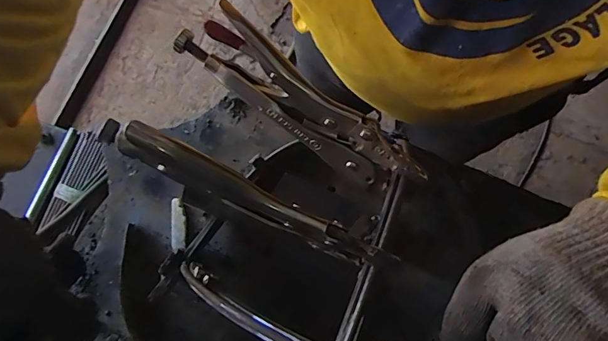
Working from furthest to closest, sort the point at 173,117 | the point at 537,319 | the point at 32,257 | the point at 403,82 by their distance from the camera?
the point at 173,117 > the point at 403,82 > the point at 32,257 > the point at 537,319

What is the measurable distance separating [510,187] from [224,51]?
1121mm

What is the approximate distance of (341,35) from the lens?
0.320m

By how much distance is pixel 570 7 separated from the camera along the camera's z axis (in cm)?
22.3

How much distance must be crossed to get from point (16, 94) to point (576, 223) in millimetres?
334

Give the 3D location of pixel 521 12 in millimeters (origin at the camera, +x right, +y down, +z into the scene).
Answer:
(123, -89, 239)

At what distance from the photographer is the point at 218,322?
36.0cm

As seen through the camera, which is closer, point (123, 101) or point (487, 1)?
point (487, 1)

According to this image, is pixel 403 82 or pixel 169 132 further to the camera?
pixel 169 132

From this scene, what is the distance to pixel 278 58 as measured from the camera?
260mm

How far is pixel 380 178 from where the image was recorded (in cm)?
29.6

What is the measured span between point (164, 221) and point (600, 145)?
140.2 cm

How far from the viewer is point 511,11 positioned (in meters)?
0.240

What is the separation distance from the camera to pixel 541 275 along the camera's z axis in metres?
0.218

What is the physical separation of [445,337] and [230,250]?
19.0 centimetres

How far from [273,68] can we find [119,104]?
1165mm

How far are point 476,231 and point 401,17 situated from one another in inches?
7.90

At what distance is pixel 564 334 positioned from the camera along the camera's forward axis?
0.204 metres

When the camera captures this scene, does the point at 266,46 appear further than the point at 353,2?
No

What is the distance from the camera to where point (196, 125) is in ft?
1.272

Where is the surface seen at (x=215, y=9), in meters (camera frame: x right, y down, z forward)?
(-0.285, -0.519, 1.366)

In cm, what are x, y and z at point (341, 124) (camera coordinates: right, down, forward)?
(2.4, -3.0, 27.1)

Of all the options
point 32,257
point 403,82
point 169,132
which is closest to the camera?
point 32,257
